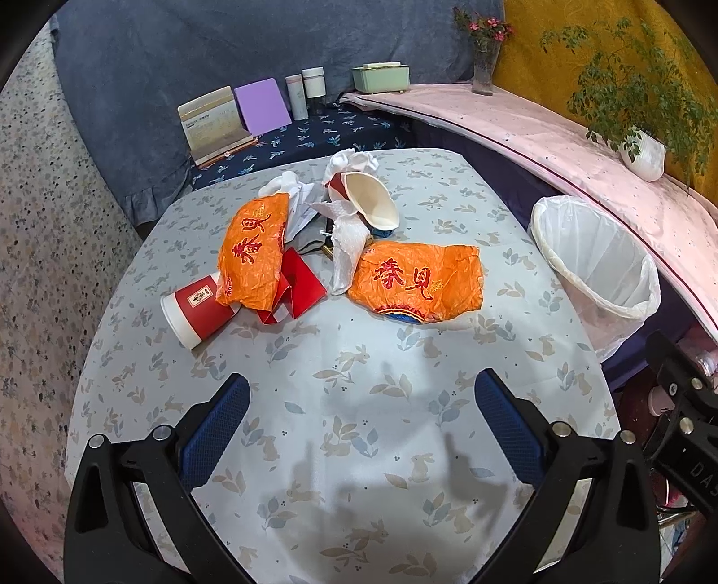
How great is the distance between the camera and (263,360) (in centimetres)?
25.0

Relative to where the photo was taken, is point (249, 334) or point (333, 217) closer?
point (249, 334)

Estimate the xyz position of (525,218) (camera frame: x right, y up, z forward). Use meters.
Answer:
(0.472, 0.209, 0.668)

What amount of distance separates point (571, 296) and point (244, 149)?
908 mm

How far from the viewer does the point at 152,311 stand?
1.002ft

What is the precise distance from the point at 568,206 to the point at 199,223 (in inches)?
26.12

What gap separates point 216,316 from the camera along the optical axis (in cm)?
26.5

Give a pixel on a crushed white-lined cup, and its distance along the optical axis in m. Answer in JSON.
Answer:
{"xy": [370, 200], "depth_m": 0.289}

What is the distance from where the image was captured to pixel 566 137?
0.532m

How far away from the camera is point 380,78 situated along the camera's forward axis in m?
0.776

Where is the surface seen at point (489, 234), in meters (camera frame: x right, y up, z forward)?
(0.168, 0.074, 0.325)

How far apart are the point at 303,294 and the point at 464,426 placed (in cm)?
20.2

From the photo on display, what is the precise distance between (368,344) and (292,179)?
0.810ft

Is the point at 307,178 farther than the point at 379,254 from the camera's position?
Yes

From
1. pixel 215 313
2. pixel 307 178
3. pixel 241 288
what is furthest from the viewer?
pixel 307 178

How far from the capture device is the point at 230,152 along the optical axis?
73.3cm

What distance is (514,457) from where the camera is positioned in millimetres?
69

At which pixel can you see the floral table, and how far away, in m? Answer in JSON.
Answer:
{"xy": [359, 395], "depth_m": 0.219}

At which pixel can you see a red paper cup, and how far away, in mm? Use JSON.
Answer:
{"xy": [198, 310], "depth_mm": 254}

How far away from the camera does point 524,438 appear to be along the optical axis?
0.066m
